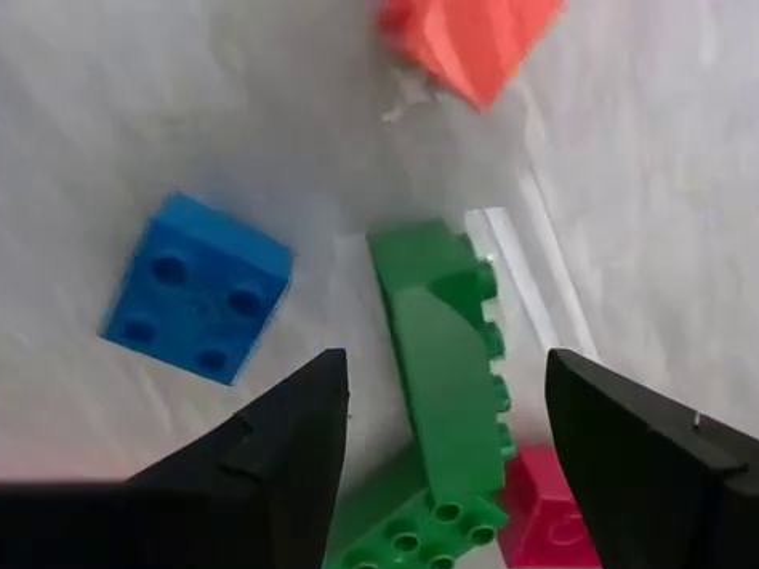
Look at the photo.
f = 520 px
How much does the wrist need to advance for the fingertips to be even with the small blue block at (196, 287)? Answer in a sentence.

Depth-wise, along the approach, the small blue block at (196, 287) lies in front of the fingers by 1.1 centimetres.

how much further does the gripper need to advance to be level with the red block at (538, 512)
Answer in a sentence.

Ignoring sideways offset, the red block at (538, 512) is ahead of the fingertips along the tool axis by 2.7 centimetres.

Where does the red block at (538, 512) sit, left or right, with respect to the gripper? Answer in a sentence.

In this image, the red block at (538, 512) sits on the gripper's right.

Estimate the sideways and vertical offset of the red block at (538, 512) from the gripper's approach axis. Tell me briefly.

It's 3.4 centimetres to the right and 6.2 centimetres down.

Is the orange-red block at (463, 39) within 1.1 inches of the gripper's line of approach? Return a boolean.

False

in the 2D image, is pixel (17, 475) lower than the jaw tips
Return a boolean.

True.

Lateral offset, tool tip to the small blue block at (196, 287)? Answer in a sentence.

The lateral offset of the small blue block at (196, 287) from the gripper fingertips is 5.3 centimetres to the left.

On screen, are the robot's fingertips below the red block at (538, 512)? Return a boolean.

False.

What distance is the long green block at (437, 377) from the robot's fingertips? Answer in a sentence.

From the fingertips, the distance to the long green block at (437, 377) comes to 0.8 centimetres.

